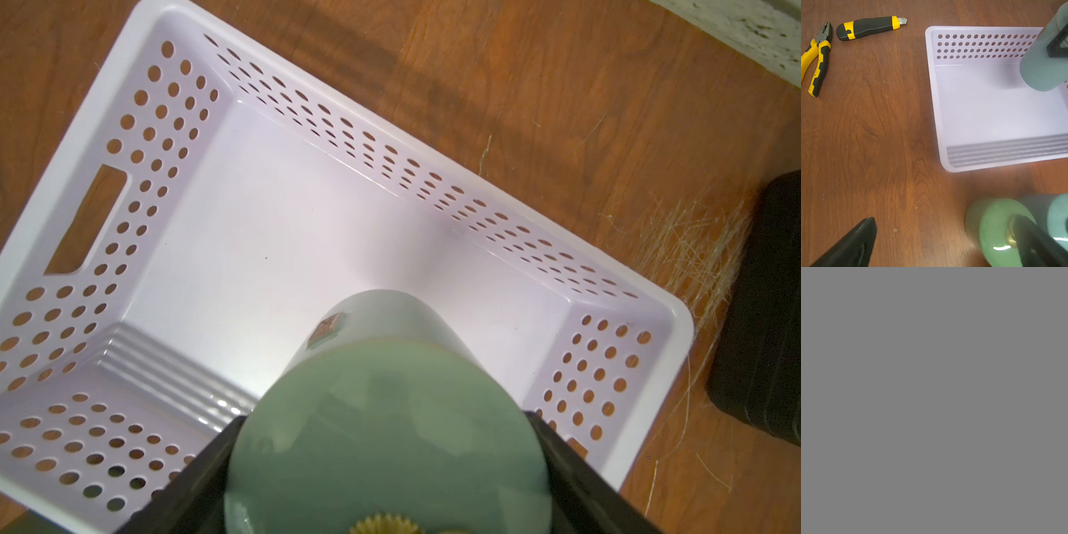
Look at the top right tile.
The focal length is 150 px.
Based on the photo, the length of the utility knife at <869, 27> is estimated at 15.5 centimetres.
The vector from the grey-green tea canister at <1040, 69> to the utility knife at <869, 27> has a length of 37.1 centimetres.
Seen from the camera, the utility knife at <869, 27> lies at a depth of 34.7 centimetres.
